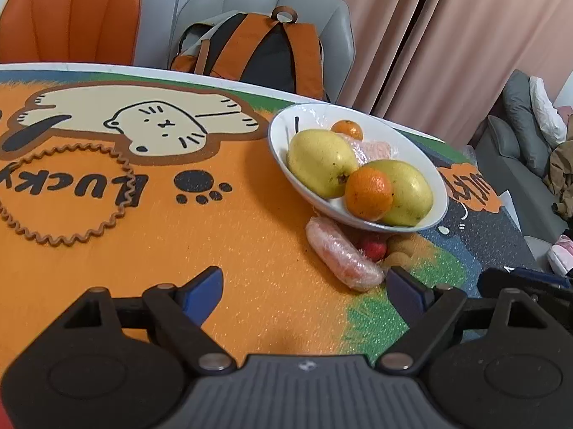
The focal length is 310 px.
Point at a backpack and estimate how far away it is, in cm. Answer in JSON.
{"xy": [275, 53], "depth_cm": 64.4}
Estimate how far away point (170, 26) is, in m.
0.830
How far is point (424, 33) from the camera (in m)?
1.367
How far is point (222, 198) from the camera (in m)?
0.266
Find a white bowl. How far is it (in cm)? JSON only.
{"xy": [312, 115], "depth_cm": 36.1}
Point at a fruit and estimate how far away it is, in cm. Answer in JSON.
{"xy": [319, 157], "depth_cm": 25.3}
